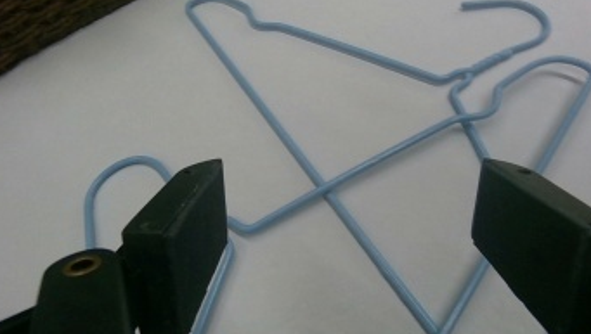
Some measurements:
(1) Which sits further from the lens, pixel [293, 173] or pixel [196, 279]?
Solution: pixel [293, 173]
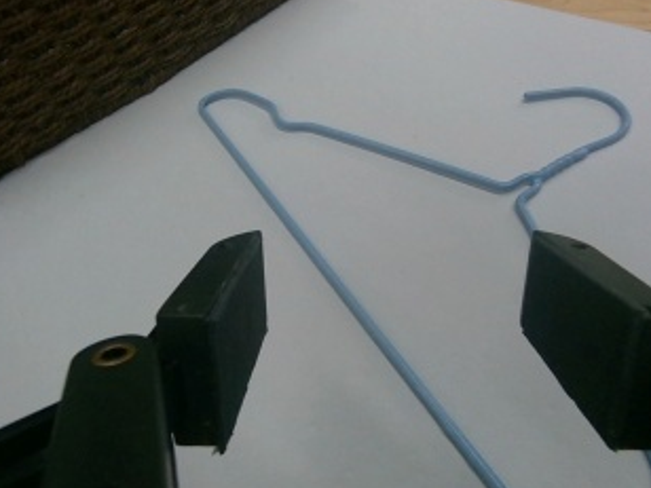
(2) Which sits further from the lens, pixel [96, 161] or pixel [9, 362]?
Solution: pixel [96, 161]
